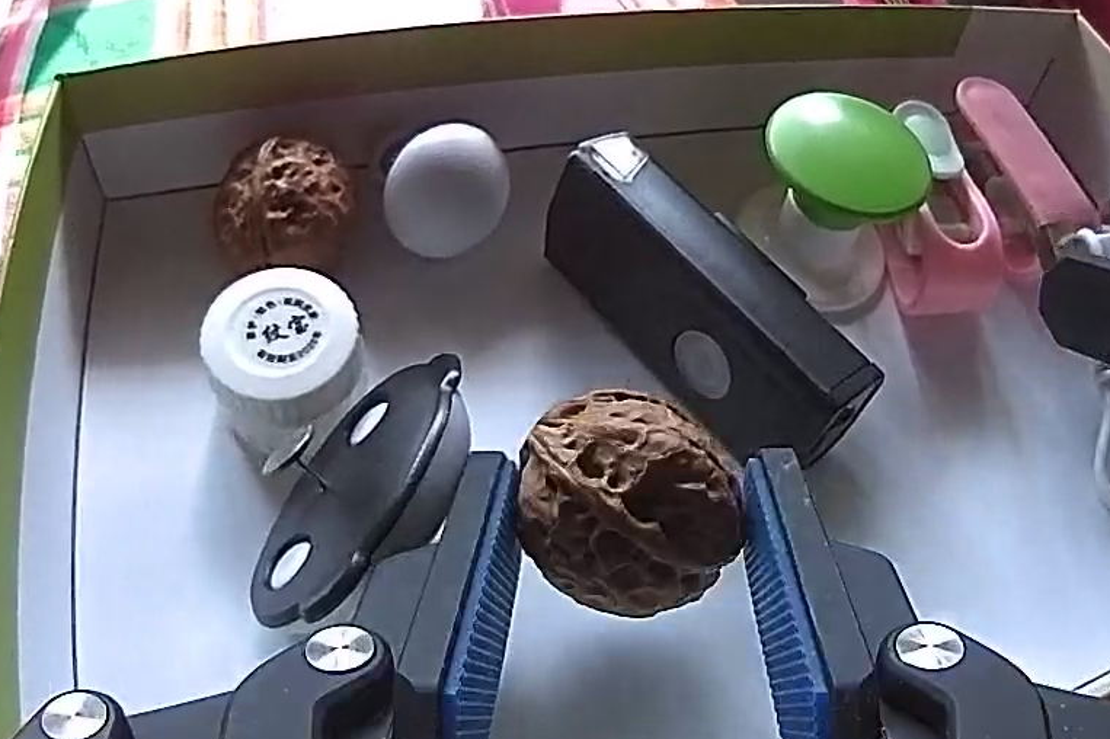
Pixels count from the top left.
**Question:** distance from the walnut at [630, 522] to the white tray at [47, 364], in mm? Leave out the unit.
**Answer:** 102

**Question:** Planning a pinch grasp: is the walnut at [630, 522] narrower than the 60 mm finger gap?
**Answer:** yes

**Question:** Which of these two is further from the camera: the white cap at [280, 329], the walnut at [630, 522]?
**Answer:** white cap

**Question:** Tell me the distance between the camera and the white tray at [47, 364]. Measure in mm. Leave out the unit.
**Answer:** 128

